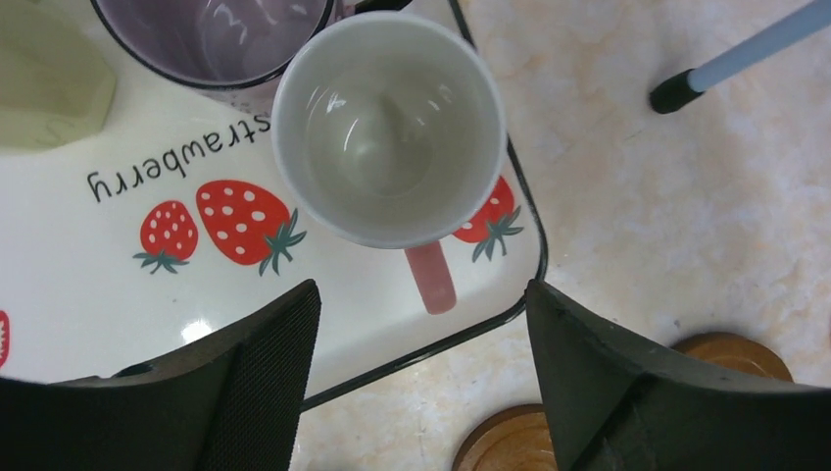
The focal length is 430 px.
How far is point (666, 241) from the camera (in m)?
0.28
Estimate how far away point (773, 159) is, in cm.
27.5
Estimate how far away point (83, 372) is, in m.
0.25
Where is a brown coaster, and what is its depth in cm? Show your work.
Position in the image: (728, 350)
Opposite edges: (687, 338), (786, 366)
Apparent size = √((786 − 687)² + (366 − 338)²) = 103 px
Physical size ≈ 6.9 cm
Distance = focal length × physical size / apparent size = 430 × 6.9 / 103 = 28.8 cm
